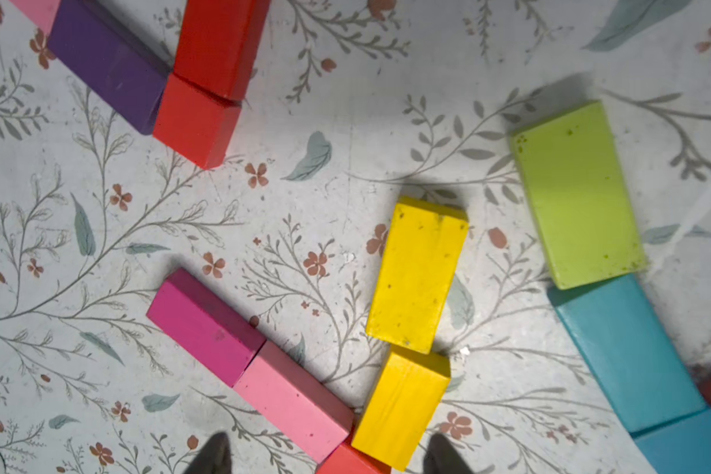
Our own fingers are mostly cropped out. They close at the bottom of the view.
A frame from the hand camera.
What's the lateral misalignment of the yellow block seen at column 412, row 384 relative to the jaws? Right 36 mm
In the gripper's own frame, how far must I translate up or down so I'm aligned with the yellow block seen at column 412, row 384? Down 51 mm
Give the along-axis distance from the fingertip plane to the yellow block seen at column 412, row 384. About 69 mm
